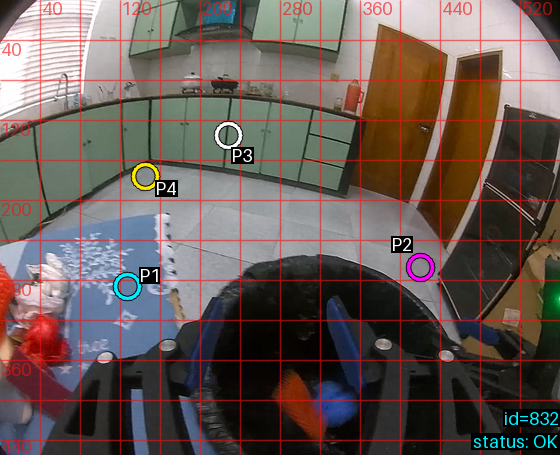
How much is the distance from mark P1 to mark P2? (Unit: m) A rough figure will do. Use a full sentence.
From mark P1 to mark P2 it is 1.6 meters.

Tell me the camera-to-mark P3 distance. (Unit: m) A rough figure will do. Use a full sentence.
The camera is separated from mark P3 by 1.9 meters.

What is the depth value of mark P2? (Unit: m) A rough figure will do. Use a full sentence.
Mark P2 appears at a camera distance of 1.3 meters.

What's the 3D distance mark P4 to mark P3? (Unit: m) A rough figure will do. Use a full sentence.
The actual distance between mark P4 and mark P3 is close to 0.9 meters.

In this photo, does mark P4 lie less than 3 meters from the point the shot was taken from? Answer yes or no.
yes

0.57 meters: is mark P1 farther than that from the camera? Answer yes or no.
no

